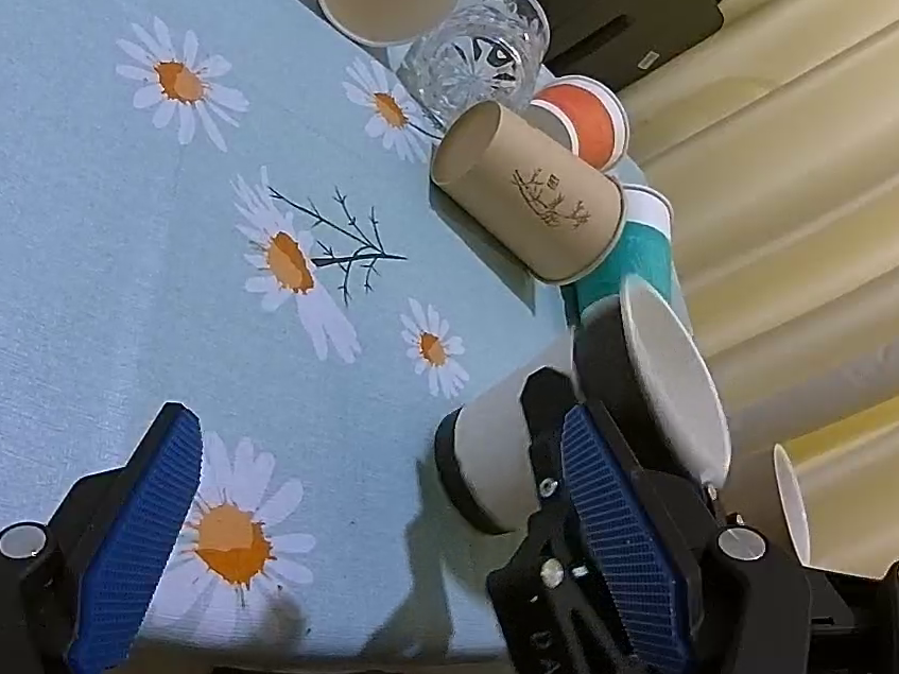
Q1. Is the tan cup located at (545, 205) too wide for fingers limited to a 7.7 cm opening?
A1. no

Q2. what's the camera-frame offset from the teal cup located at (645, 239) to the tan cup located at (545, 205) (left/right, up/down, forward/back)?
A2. left 8.0 cm, up 1.6 cm, back 6.2 cm

